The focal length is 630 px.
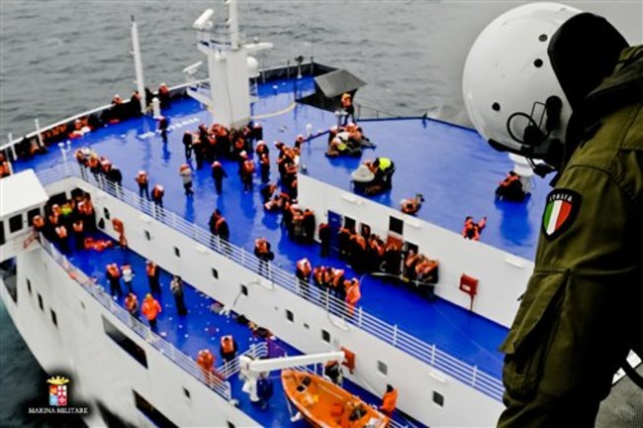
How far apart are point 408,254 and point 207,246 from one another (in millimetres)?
5242

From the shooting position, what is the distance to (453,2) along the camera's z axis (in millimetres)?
61781

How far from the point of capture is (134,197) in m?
18.1

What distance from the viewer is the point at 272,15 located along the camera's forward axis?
2297 inches

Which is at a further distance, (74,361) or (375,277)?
(74,361)

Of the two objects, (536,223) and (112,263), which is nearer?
(536,223)

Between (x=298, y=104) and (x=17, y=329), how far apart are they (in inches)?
544

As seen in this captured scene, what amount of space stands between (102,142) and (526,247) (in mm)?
15942

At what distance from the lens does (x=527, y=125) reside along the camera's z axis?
12.8 ft

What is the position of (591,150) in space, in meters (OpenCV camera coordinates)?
(0.92, -0.22, 2.14)

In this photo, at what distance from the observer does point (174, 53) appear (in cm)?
4875

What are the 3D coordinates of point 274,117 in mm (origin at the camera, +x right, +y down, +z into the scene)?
(-1798, -3690, 24000)

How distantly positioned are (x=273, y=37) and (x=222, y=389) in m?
42.3

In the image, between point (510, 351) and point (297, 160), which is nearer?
point (510, 351)

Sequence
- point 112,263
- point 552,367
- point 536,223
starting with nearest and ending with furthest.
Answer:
point 552,367 < point 536,223 < point 112,263

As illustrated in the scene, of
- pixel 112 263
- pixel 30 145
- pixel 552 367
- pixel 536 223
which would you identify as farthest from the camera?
pixel 30 145

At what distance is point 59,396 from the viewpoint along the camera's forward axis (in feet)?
66.6

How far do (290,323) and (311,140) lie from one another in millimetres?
5569

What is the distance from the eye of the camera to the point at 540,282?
2.20 meters

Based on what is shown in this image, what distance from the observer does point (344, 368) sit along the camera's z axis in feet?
45.6

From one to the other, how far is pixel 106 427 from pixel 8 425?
460 centimetres

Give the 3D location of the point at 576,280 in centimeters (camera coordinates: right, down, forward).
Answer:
(85, 22, 209)

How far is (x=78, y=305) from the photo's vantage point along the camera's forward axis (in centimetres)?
1756
